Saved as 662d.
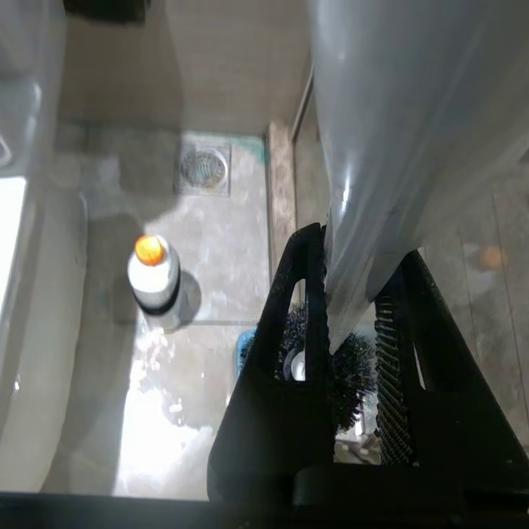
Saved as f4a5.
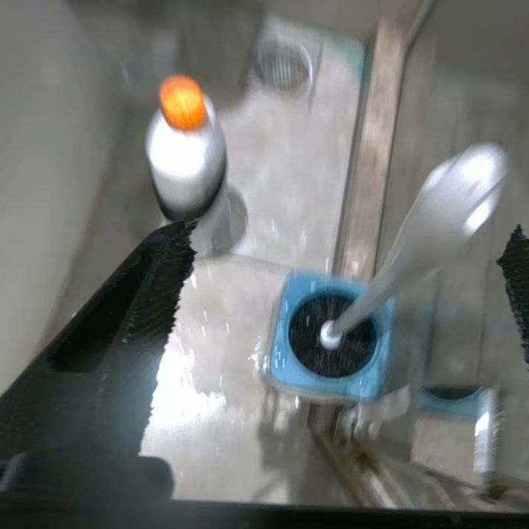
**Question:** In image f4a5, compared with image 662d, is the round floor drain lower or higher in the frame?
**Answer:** higher

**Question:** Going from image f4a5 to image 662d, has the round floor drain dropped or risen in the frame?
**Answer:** dropped

